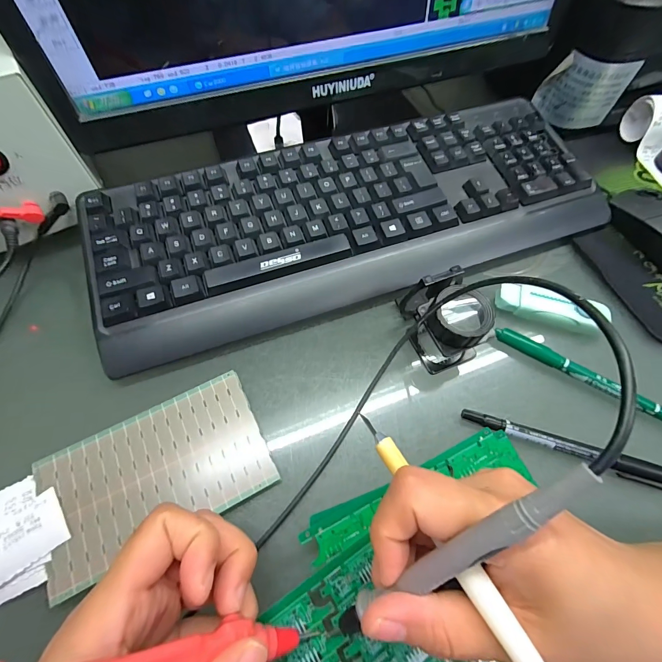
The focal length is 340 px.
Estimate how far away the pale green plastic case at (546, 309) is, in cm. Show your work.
Opposite edges: (495, 294), (612, 320)
True size ≈ 9.4 cm
Apparent size = √((612 - 495)² + (320 - 294)²) = 120 px
Distance from the camera = focal length × true size / apparent size = 340 × 9.4 / 120 = 26.6 cm
